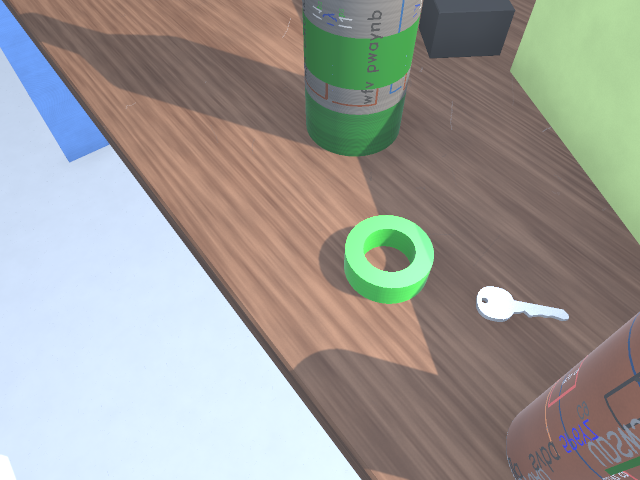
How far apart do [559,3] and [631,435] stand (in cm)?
32.1

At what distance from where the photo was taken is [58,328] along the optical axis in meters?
1.142

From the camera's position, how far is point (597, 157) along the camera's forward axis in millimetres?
339

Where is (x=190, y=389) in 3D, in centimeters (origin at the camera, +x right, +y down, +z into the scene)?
(-28.9, 33.3, 105.7)

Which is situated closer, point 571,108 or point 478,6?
point 571,108

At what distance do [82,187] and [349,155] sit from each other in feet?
4.191

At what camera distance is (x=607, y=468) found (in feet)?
0.538

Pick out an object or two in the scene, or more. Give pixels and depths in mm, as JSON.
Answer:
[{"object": "box", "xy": [465, 27], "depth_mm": 414}]

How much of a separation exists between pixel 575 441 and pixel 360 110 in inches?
9.19

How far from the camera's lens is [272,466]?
3.165 ft

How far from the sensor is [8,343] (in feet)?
3.674

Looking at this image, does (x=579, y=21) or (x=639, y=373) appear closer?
(x=639, y=373)

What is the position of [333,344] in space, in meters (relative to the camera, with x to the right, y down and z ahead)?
(0.008, 0.060, 0.273)

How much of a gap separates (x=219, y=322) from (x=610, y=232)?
96.3 centimetres

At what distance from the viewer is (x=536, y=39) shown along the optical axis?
38.2cm

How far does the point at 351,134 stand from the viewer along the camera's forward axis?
0.345 metres

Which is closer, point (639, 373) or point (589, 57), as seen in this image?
point (639, 373)

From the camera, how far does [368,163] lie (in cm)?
35.8
